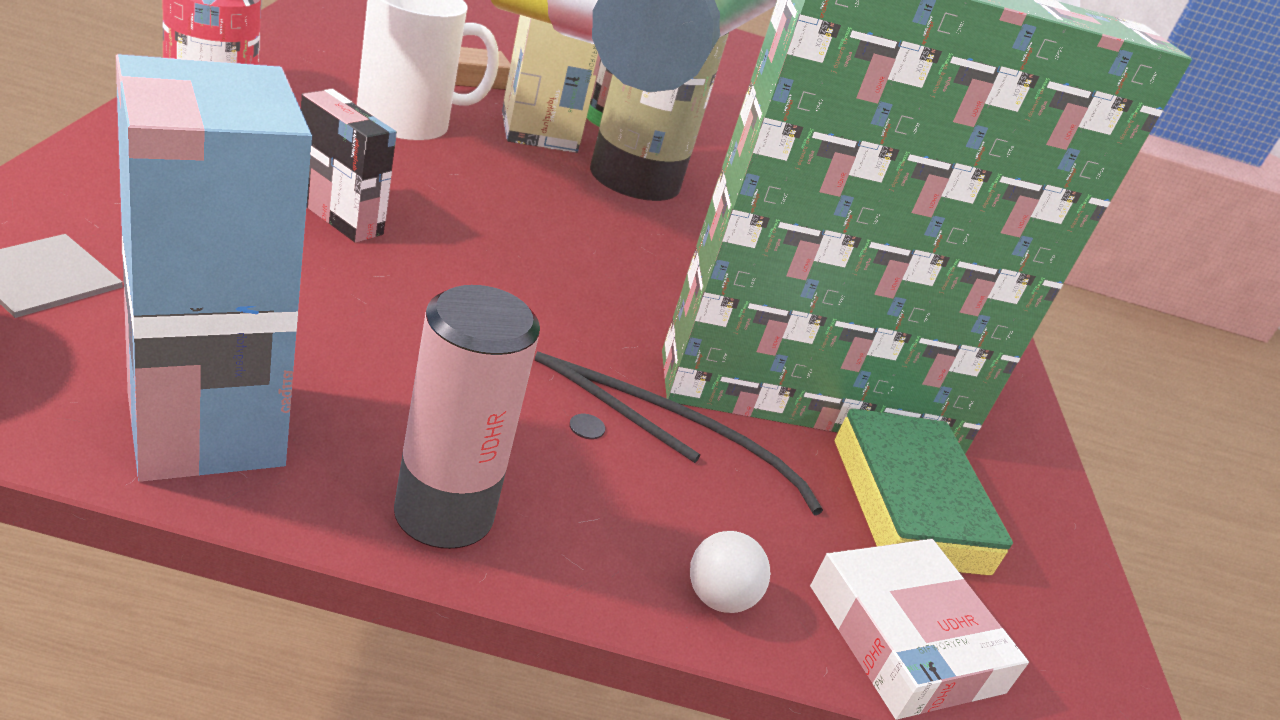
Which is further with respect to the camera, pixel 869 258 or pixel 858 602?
pixel 869 258

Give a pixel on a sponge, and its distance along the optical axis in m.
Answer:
(921, 488), 0.625 m

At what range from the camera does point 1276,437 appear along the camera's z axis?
2567 mm

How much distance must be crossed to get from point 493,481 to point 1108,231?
281.4 centimetres

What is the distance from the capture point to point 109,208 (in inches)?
27.46

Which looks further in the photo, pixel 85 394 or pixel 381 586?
pixel 85 394

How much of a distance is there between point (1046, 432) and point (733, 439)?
0.898 feet

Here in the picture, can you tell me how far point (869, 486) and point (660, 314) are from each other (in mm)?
218

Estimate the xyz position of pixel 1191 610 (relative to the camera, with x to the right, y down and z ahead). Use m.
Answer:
(1.037, 0.471, 1.913)

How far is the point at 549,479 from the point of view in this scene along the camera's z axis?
590 mm

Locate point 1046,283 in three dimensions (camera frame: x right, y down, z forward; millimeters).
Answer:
(255, -48, 638)

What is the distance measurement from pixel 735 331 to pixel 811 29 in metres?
0.194

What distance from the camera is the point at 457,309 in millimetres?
466

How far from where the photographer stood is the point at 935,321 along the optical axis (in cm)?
65.2

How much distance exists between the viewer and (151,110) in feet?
1.371

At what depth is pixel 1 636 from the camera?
1.264m

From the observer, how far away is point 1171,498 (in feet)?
7.252

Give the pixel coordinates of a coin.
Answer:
[587, 426]

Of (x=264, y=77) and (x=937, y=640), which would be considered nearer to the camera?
(x=264, y=77)
